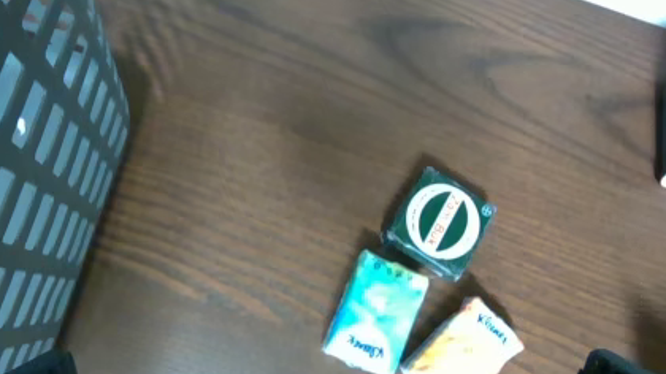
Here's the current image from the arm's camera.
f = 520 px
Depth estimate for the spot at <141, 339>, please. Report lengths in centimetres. 35.7
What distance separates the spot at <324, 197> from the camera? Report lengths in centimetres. 40.0
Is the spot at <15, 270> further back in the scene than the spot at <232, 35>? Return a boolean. false
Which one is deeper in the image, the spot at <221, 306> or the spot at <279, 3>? spot at <279, 3>
